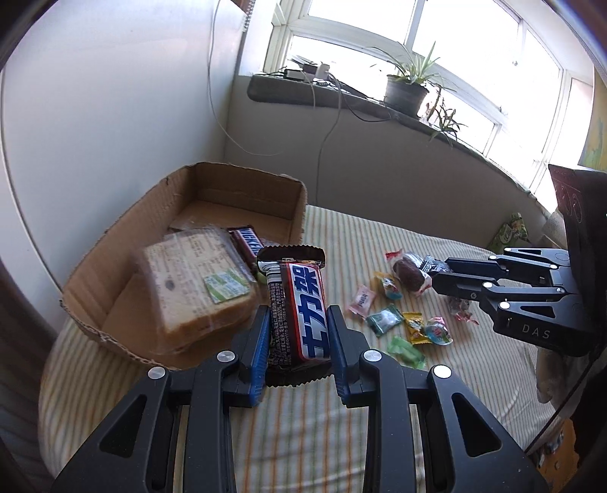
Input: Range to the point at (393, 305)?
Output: 9.7 inches
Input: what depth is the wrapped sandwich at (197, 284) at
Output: 6.6 inches
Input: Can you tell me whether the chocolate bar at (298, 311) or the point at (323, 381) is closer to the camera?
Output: The chocolate bar at (298, 311)
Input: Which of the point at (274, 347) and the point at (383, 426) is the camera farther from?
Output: The point at (274, 347)
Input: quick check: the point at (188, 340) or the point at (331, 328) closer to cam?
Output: The point at (331, 328)
